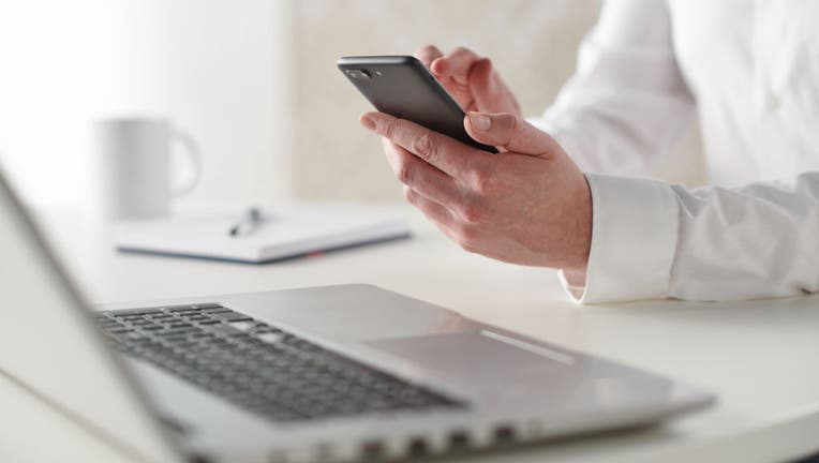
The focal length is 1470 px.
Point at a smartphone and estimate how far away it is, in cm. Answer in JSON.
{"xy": [408, 94], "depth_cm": 91.1}
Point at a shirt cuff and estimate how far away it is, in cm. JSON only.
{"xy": [628, 240], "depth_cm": 93.5}
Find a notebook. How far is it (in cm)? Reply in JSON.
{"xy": [264, 236], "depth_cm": 116.3}
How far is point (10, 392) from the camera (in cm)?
77.1
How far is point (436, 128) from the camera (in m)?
0.946
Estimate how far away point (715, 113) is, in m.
1.395
